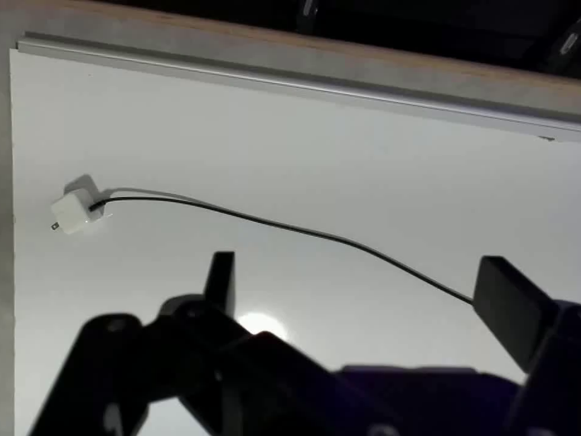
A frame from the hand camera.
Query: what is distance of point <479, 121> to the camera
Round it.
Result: The range from the camera to point <479, 121> is 45 centimeters.
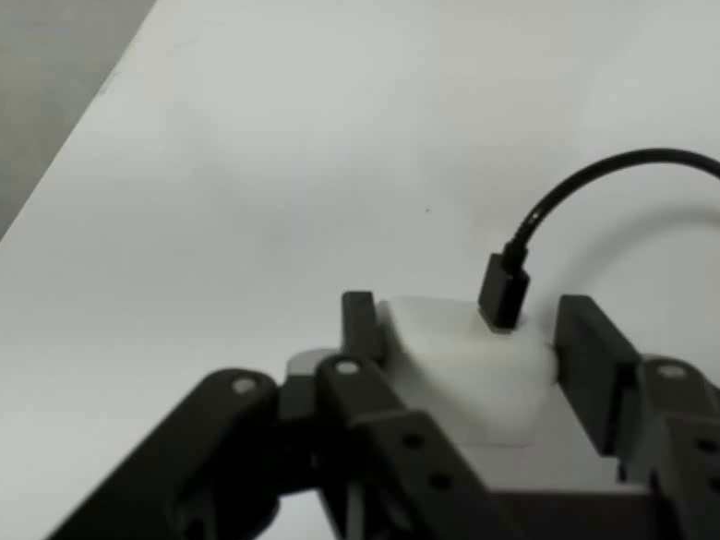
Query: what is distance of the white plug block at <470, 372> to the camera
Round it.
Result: The range from the camera to the white plug block at <470, 372> is 16 centimeters.
